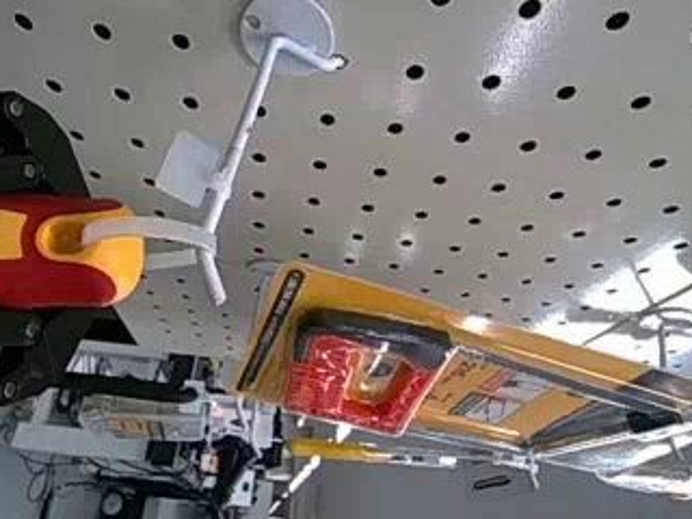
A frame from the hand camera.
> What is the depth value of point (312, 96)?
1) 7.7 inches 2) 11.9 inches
1
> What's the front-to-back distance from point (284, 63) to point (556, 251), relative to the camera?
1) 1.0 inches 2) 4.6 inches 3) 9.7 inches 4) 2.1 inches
2
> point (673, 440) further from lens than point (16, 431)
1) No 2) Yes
1
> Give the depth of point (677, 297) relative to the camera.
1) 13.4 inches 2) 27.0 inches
1
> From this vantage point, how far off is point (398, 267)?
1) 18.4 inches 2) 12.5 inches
2
